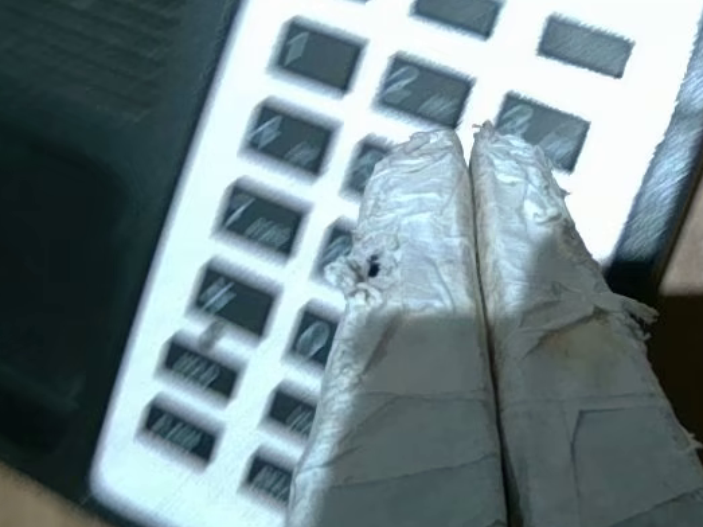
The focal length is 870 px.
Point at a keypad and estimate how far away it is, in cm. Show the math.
Pixel: (425, 90)
Edge pixels: (384, 78), (464, 105)
Span in pixels = √((464 - 384)² + (105 - 78)²) = 84 px
Actual span ≈ 1.4 cm
Distance from the camera = focal length × actual span / span in pixels = 870 × 1.4 / 84 = 14.5 cm
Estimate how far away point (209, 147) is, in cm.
14.7
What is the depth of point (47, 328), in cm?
16.4
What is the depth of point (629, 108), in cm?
12.8
